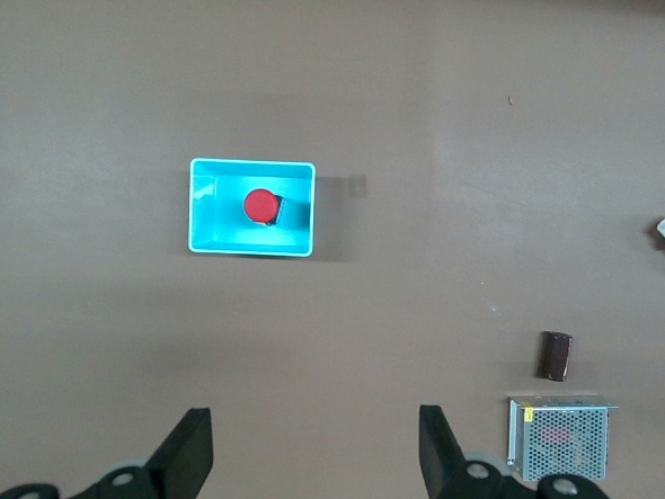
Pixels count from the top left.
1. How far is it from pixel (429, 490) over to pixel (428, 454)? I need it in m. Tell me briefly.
The segment joining pixel (429, 490) and pixel (428, 454) has a length of 0.012 meters.
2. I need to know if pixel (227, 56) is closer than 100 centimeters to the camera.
Yes
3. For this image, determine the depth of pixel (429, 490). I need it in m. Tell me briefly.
In this image, the depth of pixel (429, 490) is roughly 0.132 meters.
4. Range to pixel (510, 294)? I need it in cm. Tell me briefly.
In this image, the depth of pixel (510, 294) is roughly 57.7 centimeters.
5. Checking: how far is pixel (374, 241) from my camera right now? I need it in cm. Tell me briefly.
The distance from the camera to pixel (374, 241) is 57.7 centimeters.
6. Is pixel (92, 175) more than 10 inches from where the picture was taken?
Yes
